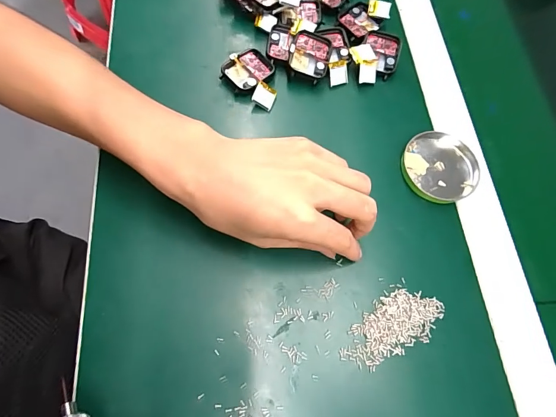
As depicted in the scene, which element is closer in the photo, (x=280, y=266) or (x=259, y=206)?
(x=259, y=206)

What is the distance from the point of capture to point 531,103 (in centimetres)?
34.3

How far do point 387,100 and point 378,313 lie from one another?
7.75 inches

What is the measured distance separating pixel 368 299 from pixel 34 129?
1.25m

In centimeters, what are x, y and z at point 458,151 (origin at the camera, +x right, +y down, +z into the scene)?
(16.2, -5.1, 32.0)

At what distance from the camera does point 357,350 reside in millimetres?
255

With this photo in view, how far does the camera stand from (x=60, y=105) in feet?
0.80

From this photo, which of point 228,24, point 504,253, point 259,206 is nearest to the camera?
point 259,206

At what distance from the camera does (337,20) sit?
361mm

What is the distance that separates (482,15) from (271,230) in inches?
14.05

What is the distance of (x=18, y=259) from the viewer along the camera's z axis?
0.39 meters

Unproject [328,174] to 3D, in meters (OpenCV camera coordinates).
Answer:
(0.032, -0.021, 0.228)

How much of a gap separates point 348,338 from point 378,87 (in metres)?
0.23

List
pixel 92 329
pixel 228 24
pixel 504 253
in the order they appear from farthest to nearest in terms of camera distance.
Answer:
pixel 228 24, pixel 504 253, pixel 92 329

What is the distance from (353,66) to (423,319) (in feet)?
0.77

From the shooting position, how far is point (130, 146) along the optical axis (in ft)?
0.76

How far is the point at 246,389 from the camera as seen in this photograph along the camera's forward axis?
24.0 cm

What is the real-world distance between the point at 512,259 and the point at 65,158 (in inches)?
50.42

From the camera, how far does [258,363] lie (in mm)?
247

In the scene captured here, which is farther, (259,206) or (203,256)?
(203,256)

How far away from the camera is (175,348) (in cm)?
24.7

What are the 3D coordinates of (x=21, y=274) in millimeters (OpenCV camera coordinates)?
(-264, 68, 367)

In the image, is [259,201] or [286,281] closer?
[259,201]
